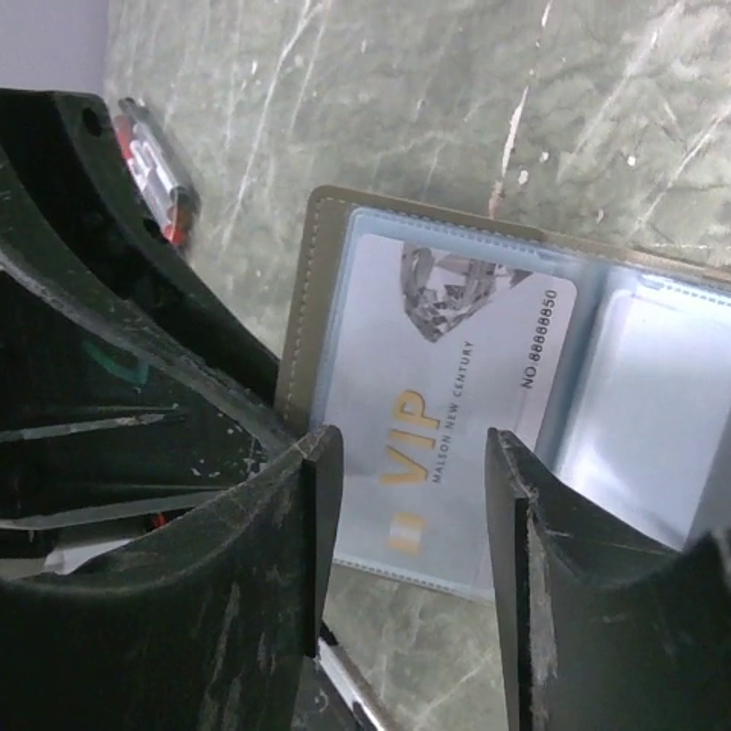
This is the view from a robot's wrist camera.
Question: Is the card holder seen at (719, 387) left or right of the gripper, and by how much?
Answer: Right: 63 millimetres

